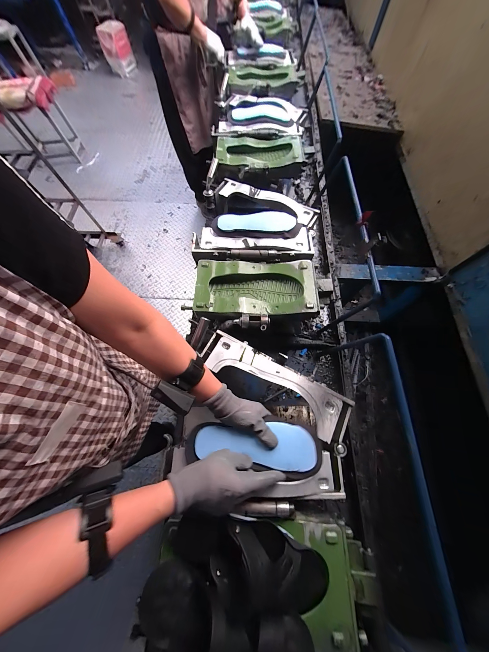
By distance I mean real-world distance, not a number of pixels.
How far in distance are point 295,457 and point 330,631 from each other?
0.833ft

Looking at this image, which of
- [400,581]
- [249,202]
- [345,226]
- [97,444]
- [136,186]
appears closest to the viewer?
[97,444]

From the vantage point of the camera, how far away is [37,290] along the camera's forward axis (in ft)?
0.612

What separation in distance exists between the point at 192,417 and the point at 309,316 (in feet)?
1.458

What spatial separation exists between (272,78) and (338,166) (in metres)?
0.851

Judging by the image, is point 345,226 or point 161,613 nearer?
point 161,613

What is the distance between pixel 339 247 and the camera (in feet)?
5.481

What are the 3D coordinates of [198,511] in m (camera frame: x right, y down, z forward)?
(-0.077, 0.312, 0.350)

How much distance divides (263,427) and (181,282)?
4.535 feet

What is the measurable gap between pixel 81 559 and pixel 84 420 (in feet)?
0.507

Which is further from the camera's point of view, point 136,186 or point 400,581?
point 136,186

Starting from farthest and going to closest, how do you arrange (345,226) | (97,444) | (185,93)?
(345,226)
(185,93)
(97,444)

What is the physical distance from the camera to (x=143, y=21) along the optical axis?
104.5 cm

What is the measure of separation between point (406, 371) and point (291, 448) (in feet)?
3.886

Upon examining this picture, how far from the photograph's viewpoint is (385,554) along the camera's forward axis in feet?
3.426

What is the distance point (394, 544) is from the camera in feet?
3.424

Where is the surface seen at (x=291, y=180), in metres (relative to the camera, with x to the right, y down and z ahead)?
(0.217, -0.678, 0.971)

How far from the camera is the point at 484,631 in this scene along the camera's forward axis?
82.9 centimetres

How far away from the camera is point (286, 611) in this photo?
34.4 centimetres

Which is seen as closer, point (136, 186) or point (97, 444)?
point (97, 444)

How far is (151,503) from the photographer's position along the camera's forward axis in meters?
0.299

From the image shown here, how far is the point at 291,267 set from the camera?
23.95 inches

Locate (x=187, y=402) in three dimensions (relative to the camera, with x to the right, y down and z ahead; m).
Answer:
(-0.097, 0.132, 0.357)
